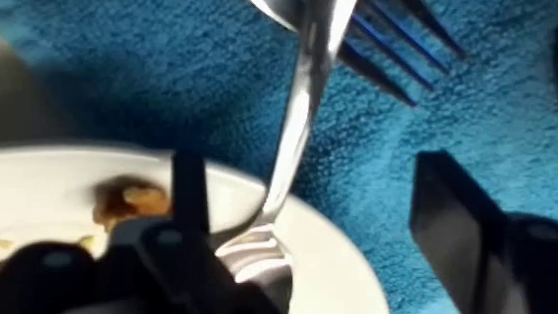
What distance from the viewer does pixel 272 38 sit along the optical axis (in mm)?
186

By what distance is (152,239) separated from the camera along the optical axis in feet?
0.405

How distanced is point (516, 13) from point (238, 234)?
0.306ft

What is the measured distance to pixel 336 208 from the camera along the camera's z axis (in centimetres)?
23.0

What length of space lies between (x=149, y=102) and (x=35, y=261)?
85 mm

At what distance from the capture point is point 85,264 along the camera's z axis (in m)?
0.115

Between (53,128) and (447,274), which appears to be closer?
(447,274)

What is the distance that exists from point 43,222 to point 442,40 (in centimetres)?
11.6

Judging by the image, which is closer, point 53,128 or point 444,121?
point 53,128

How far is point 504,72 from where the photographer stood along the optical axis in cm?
21.0

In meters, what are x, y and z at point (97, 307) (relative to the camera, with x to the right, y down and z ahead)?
(-0.028, 0.024, 0.113)

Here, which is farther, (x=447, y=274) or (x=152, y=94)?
(x=152, y=94)

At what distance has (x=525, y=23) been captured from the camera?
200mm

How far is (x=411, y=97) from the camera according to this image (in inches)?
8.19

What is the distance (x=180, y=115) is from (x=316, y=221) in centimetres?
4.7

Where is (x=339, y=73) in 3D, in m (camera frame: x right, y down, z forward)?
(0.016, -0.023, 0.198)

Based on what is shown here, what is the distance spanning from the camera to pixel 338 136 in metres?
0.212

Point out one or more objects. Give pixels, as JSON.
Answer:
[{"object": "silver spoon", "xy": [299, 111]}]
